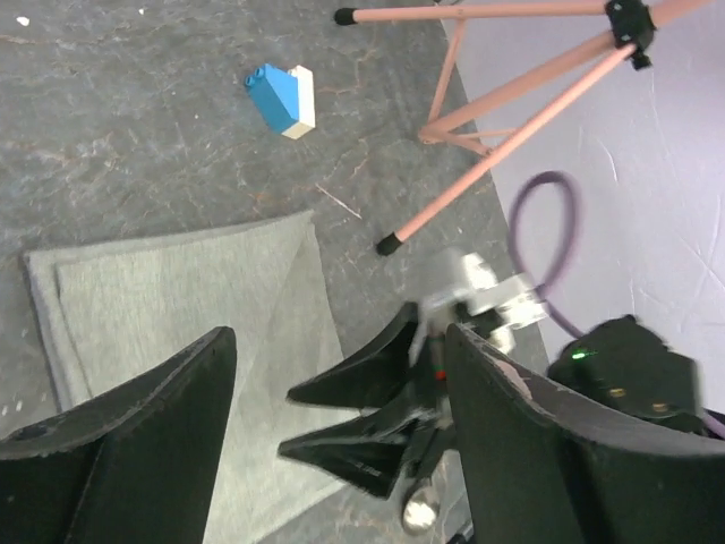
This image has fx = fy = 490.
### If I wanted my jaws lined up with the small teal block, how far would I slide sideways (mm)? Just the number. Positive means left.
64

### how far till the fingertips are even with the small teal block
I need it in mm. Just the number.
347

